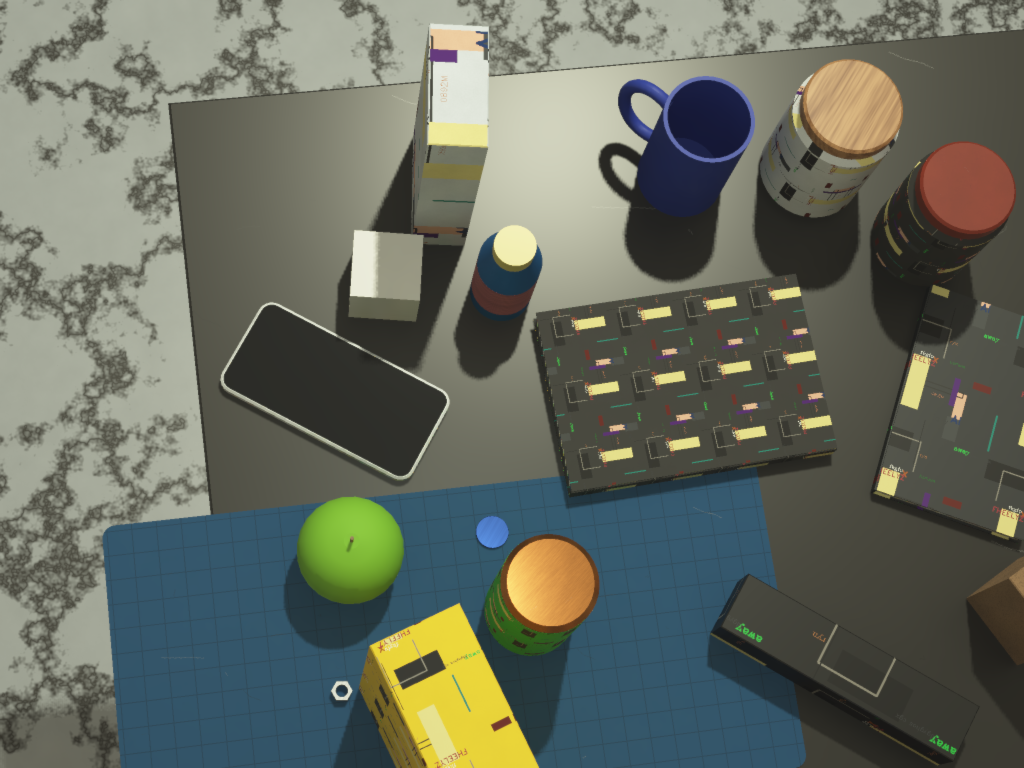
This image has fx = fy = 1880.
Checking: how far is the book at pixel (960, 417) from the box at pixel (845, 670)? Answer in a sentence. It comes to 0.7 feet.
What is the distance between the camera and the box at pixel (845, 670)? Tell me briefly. Roughly 4.4 feet.
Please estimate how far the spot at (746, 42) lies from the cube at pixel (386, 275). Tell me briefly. Estimated: 4.2 feet.
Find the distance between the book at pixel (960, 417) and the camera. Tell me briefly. About 4.7 feet.
